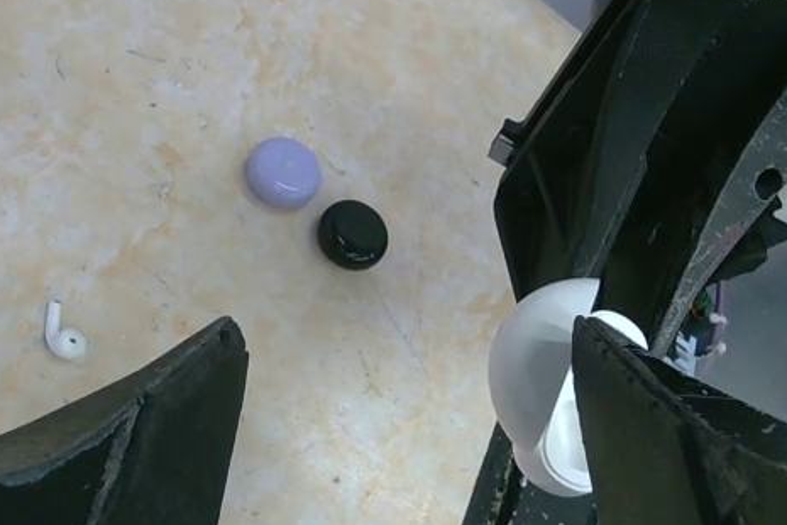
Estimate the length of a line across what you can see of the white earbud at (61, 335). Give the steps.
Real span ~ 3.0 cm
Opposite edges: (45, 312), (77, 358)
Span in the image = sqrt((77 - 45)**2 + (358 - 312)**2) = 56 px
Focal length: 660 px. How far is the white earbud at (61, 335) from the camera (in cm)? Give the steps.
Depth = focal length * real span / span in the image = 660 * 3.0 / 56 = 35.4 cm
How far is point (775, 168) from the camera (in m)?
0.185
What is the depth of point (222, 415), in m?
0.132
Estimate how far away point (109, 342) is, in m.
0.353
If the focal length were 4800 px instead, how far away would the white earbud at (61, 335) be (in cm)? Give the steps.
Depth = focal length * real span / span in the image = 4800 * 3.0 / 56 = 257.1 cm
